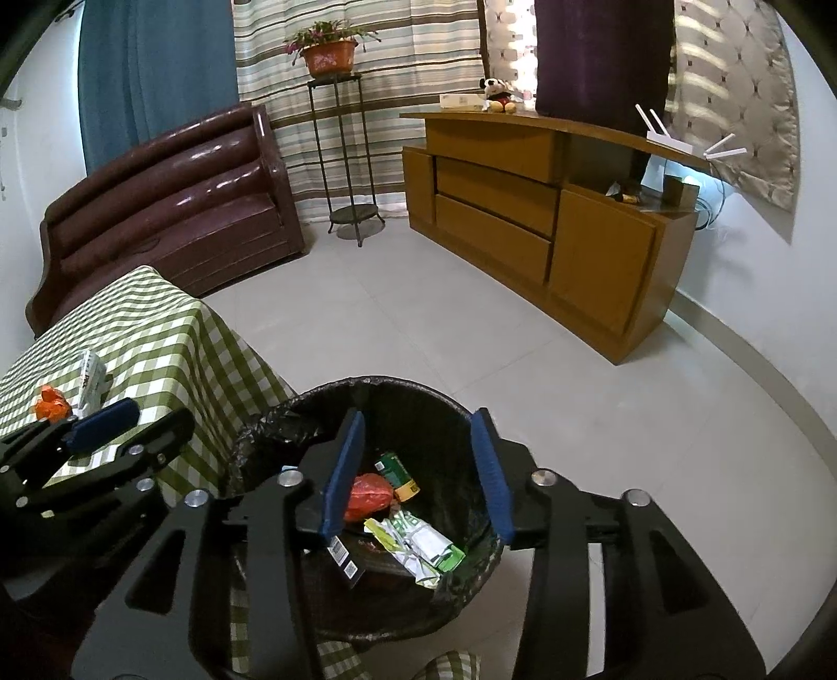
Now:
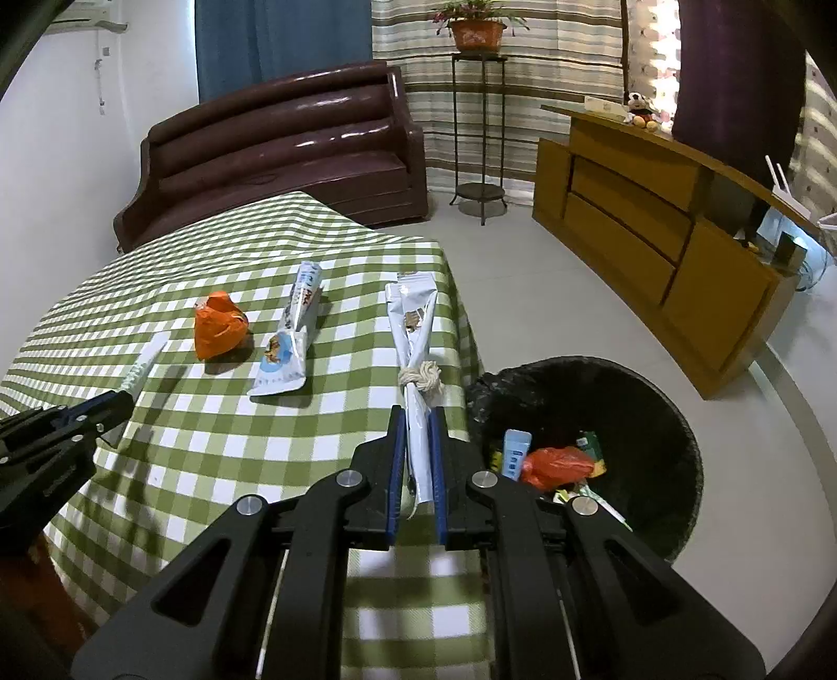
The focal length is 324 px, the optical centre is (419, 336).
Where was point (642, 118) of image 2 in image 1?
[499, 102]
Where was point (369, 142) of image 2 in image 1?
[242, 187]
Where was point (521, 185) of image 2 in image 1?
[396, 198]
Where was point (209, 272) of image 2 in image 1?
[62, 364]
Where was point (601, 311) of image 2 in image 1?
[485, 305]
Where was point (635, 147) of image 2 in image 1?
[488, 132]
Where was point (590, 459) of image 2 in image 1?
[387, 484]
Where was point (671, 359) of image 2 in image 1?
[571, 334]
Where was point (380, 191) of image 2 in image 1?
[255, 235]
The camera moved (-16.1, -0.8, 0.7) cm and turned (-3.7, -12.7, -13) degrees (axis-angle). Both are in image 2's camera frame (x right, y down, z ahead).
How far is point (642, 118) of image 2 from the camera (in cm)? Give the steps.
Match in image 1: (499, 102)
Lens distortion: too large to triangulate
Depth by eye ≈ 85.1 cm
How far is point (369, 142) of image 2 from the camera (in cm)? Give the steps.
Match in image 1: (242, 187)
Lens distortion: too large to triangulate
Depth by eye ≈ 164.7 cm
